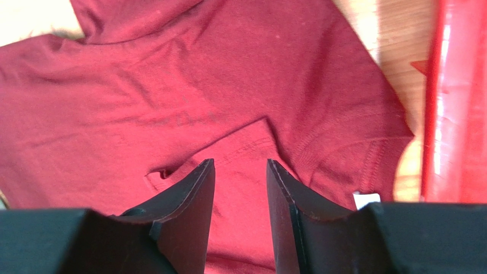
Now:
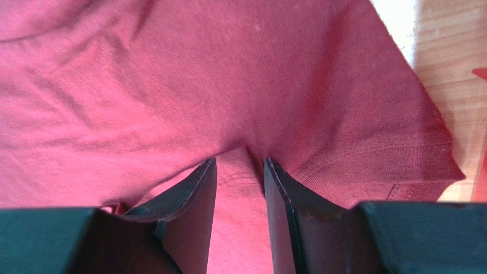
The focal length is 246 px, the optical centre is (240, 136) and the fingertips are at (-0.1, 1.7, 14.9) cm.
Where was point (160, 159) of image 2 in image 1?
[201, 131]
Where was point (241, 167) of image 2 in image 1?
[263, 133]
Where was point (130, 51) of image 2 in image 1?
[190, 51]
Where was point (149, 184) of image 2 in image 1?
[190, 153]
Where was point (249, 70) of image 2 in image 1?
[271, 64]
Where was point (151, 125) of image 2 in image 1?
[199, 104]
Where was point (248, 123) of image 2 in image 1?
[269, 102]
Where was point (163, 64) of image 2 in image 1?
[212, 60]
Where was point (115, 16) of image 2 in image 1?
[187, 28]
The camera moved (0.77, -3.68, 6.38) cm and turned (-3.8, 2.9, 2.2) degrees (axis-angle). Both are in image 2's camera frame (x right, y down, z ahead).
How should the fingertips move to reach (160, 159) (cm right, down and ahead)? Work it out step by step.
In image 1: (201, 131)
Lens distortion: small
Corrected for the turn = (201, 131) rotated by (3.8, -2.9, -2.2) degrees = (187, 116)
Parallax in y = 116 − 159 = -43 px
Pixels from centre = 116 − 136 = -20 px
Depth = (focal length × move down − pixels from centre × move ahead) / parallax = (246 × (-3.68) − (-20) × 6.38) / (-43) = (-905.28 − (-127.6)) / (-43) = -777.68 / (-43) = 18.1 cm
Right of the camera = (x − centre x) × depth / focal length = (160 − 240) × 18.1 / 246 = -5.9 cm
Down from the camera = (y − centre y) × depth / focal length = (159 − 136) × 18.1 / 246 = 1.7 cm
From the fingertips = (right, down, depth) − fingertips = (-5.9, 1.7, 18.1) − (-0.1, 1.7, 14.9) = (-5.8, 0.0, 3.2) cm
Is that point where the fingertips would close? no
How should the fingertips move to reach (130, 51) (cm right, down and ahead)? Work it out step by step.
In image 1: (190, 51)
Lens distortion: small
Corrected for the turn = (190, 51) rotated by (3.8, -2.9, -2.2) degrees = (172, 33)
Parallax in x = 172 − 130 = 42 px
Pixels from centre = 172 − 240 = -68 px
Depth = (focal length × move right − pixels from centre × move ahead) / parallax = (246 × 0.77 − (-68) × 6.38) / 42 = (189.42 − (-433.84)) / 42 = 623.26 / 42 = 14.8 cm
Right of the camera = (x − centre x) × depth / focal length = (130 − 240) × 14.8 / 246 = -6.6 cm
Down from the camera = (y − centre y) × depth / focal length = (51 − 136) × 14.8 / 246 = -5.1 cm
From the fingertips = (right, down, depth) − fingertips = (-6.6, -5.1, 14.8) − (-0.1, 1.7, 14.9) = (-6.5, -6.8, -0.1) cm
Is that point where the fingertips would close? no
